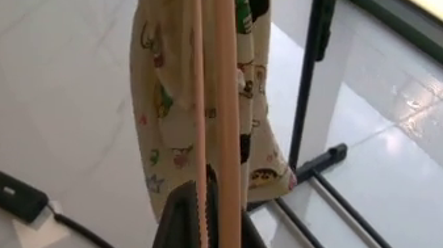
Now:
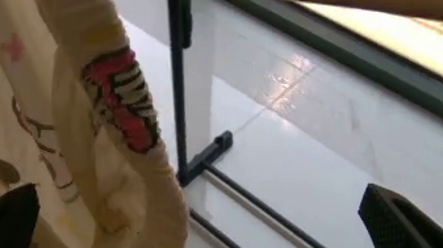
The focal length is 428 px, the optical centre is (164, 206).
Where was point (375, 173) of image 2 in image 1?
out of view
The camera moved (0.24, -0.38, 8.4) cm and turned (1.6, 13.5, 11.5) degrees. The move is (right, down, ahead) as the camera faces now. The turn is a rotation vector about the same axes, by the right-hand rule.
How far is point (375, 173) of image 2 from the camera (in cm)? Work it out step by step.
Same point in image 1: out of view, so can't triangulate
Depth by eye ≈ 76.1 cm
